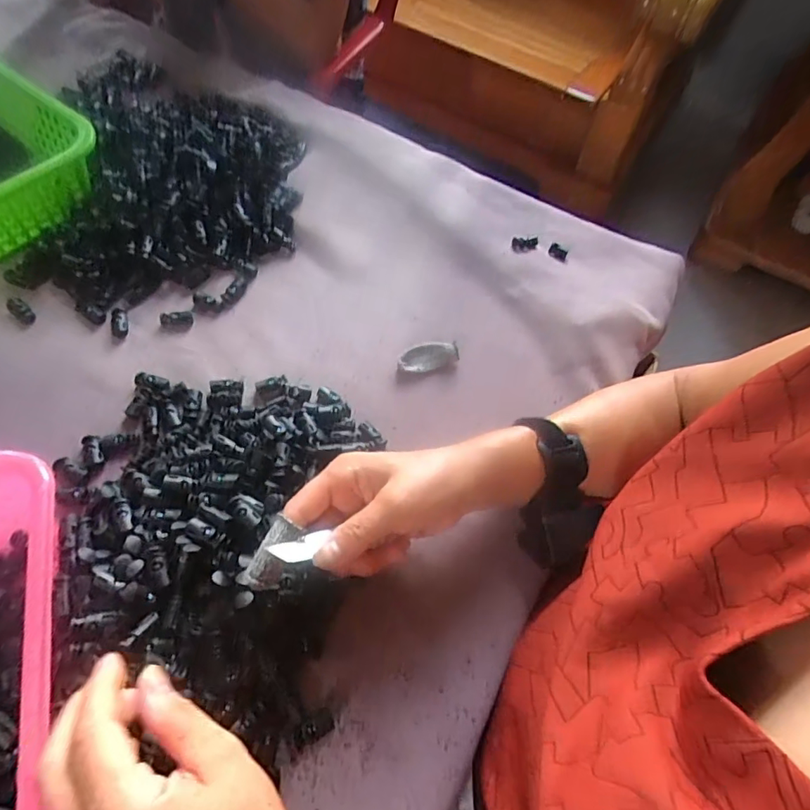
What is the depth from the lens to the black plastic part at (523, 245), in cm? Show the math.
Edges: (510, 244), (538, 244)
Physical span across the line of sight: about 2.9 cm
Span in pixels = 538 - 510 = 28 px
Focal length: about 520 px
Distance = focal length * physical span / span in pixels = 520 * 2.9 / 28 = 53.9 cm
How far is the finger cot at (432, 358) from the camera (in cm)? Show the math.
Edges: (397, 362), (459, 353)
Physical span across the line of sight: about 5.7 cm
Span in pixels = sqrt((459 - 397)^2 + (362 - 353)^2) = 63 px
Distance = focal length * physical span / span in pixels = 520 * 5.7 / 63 = 47.0 cm
